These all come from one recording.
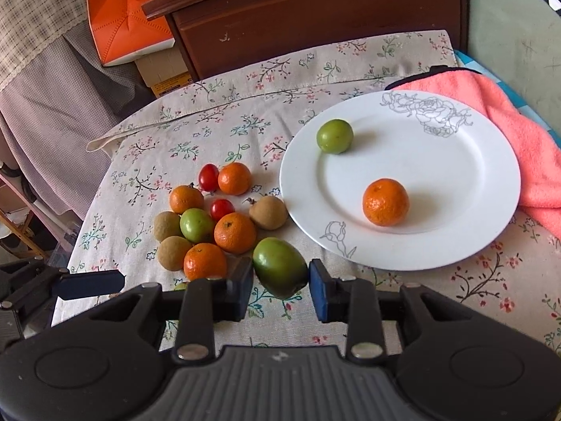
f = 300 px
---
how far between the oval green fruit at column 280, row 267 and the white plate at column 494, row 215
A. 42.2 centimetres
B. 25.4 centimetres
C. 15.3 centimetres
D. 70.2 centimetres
C
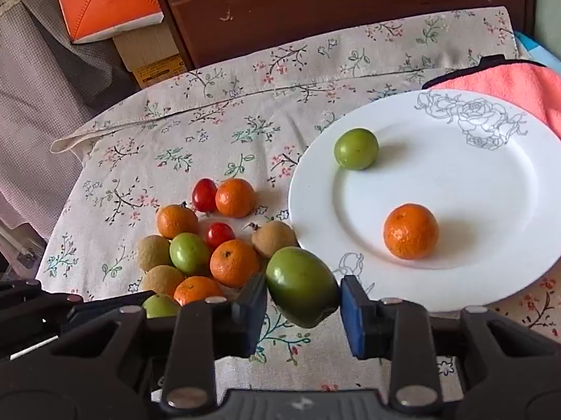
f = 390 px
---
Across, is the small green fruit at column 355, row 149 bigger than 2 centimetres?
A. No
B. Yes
B
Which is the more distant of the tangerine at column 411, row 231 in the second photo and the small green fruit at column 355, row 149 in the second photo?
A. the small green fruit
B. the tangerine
A
